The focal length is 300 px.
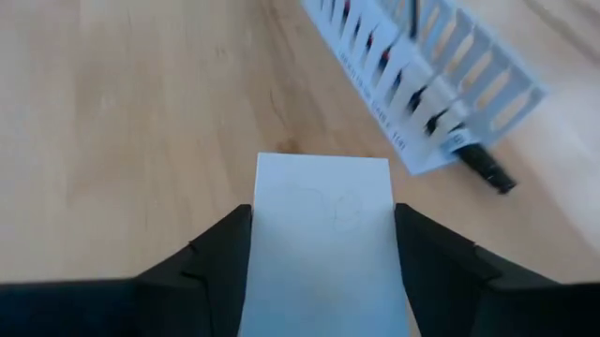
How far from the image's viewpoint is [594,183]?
0.162 m

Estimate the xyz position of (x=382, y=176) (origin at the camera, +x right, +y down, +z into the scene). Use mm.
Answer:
(25, 2, 91)

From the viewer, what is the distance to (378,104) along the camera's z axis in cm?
16.8

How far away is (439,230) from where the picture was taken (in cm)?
8.5

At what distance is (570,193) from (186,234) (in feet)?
0.630

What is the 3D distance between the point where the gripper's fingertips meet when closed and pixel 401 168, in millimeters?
66

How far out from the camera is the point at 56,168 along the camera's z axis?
0.139m

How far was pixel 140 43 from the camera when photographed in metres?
0.183

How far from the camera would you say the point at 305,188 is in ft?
0.286

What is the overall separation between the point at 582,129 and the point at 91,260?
0.266 metres

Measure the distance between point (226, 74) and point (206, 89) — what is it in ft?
0.052

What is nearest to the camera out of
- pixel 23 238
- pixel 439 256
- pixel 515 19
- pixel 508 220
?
pixel 439 256

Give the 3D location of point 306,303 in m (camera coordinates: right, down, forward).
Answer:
(0.002, 0.036, 0.082)

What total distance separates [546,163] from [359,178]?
14.1 centimetres

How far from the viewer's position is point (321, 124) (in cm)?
16.5

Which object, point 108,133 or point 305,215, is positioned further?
point 108,133

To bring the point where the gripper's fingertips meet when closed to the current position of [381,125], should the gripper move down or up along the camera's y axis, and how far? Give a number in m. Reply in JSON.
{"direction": "up", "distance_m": 0.042}

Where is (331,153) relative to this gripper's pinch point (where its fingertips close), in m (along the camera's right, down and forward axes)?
(0.007, -0.026, 0.047)

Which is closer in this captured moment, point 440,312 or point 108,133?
point 440,312

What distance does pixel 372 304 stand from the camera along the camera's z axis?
0.271 ft

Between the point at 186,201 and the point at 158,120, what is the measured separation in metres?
0.050

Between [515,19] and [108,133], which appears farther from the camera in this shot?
[515,19]

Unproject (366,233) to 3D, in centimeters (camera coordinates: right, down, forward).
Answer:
(1.9, 1.8, 8.6)

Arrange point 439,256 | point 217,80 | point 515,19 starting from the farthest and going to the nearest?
point 515,19, point 217,80, point 439,256

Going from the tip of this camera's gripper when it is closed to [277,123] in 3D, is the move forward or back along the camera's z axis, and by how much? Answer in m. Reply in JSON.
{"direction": "forward", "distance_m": 0.054}

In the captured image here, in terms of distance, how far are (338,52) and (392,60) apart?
4.6 cm

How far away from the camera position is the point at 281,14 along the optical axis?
0.684 ft
